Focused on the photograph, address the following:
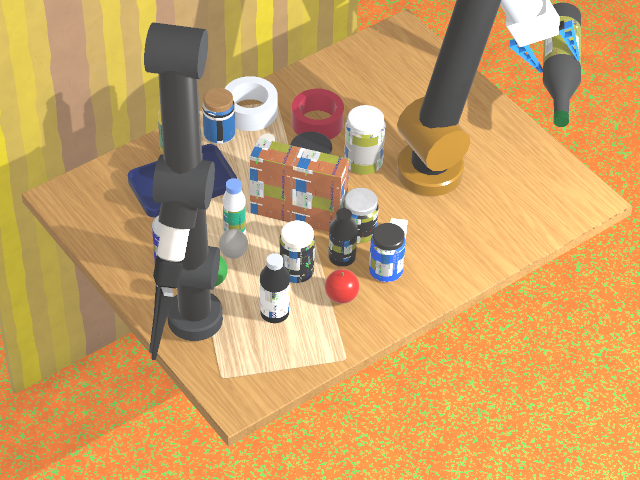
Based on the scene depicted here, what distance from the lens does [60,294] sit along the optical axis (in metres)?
4.200

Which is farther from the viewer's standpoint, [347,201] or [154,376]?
[154,376]

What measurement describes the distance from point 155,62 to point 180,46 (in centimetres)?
4.8

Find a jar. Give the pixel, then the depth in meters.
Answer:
[364, 139], 3.570 meters

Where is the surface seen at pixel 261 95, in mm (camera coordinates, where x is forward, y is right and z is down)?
(3771, -122, -302)

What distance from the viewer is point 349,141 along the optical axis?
359.6cm

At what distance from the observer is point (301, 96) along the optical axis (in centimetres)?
373.1

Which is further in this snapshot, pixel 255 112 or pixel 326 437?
pixel 326 437

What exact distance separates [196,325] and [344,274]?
0.295 metres

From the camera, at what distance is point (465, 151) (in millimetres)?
3572

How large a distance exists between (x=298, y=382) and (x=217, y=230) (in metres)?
0.403

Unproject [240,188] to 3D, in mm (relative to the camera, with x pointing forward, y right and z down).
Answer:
(3437, -151, -98)

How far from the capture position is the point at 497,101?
12.475 ft

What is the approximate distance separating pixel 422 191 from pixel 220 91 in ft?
1.497

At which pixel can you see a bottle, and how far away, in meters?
(343, 238), 3.427 meters

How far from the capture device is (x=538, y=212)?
3593 mm

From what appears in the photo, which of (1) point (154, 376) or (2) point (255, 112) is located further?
(1) point (154, 376)

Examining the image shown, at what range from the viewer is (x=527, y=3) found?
3.473 meters

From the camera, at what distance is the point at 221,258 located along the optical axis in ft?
11.213
